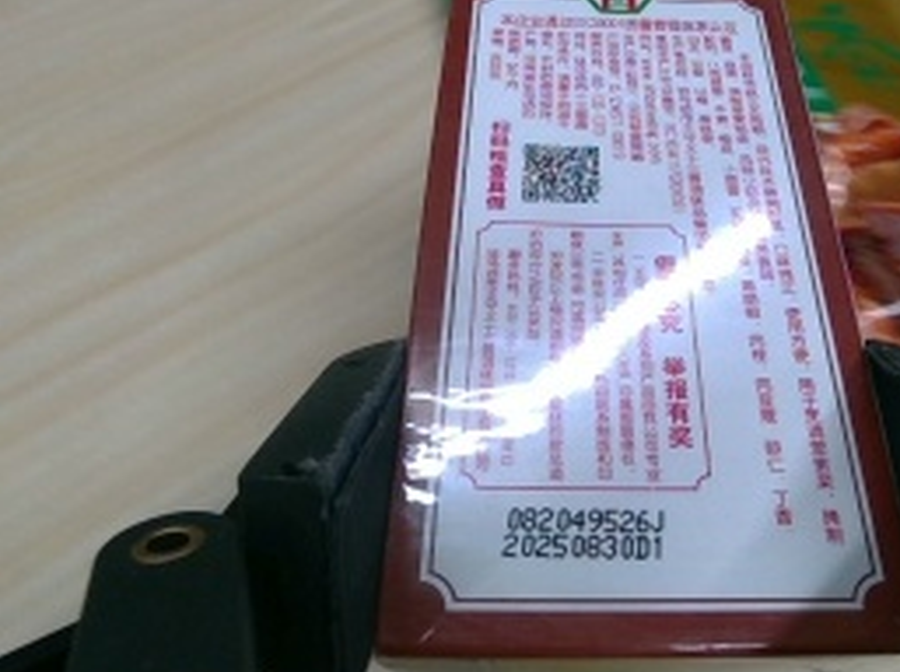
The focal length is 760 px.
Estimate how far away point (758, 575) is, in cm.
7.3
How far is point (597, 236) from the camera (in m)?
0.093
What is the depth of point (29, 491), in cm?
15.4
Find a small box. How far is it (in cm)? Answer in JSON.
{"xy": [646, 512], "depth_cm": 7.5}
